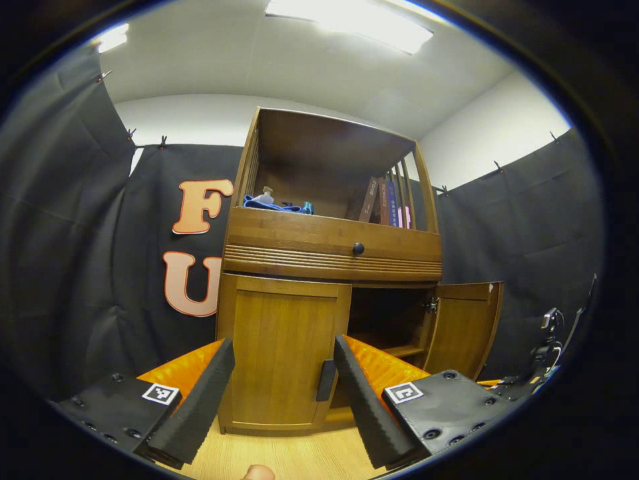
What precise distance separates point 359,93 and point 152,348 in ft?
9.53

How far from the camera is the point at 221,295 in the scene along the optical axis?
0.37 metres

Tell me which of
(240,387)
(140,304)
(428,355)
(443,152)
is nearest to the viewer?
(240,387)

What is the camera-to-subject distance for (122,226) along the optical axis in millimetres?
650

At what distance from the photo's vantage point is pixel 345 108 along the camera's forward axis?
201.7cm

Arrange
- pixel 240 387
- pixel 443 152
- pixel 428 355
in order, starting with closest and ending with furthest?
pixel 240 387, pixel 428 355, pixel 443 152

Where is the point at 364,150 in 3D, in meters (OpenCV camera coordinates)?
(0.189, -0.395, 0.762)

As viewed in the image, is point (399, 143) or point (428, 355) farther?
point (399, 143)

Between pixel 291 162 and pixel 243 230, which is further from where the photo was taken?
pixel 291 162

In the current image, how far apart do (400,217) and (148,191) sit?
112.4 centimetres

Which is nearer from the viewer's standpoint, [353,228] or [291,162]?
[353,228]

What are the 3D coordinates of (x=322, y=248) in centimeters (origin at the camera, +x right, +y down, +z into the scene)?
(0.7, 2.0, 44.5)

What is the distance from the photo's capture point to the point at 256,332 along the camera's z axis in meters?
0.37

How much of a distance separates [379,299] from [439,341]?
1.268 feet

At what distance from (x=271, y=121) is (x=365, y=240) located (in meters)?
0.54

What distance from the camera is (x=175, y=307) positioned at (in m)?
0.75

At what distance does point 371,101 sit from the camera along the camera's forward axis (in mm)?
1890

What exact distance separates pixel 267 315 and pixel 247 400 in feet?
0.86

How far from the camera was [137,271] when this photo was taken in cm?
67.3

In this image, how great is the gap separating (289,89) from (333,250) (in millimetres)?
2207

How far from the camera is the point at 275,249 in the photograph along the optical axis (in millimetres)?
417

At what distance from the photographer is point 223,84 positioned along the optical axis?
1.46 metres

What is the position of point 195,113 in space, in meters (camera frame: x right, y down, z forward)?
(-1.052, -1.334, 1.362)
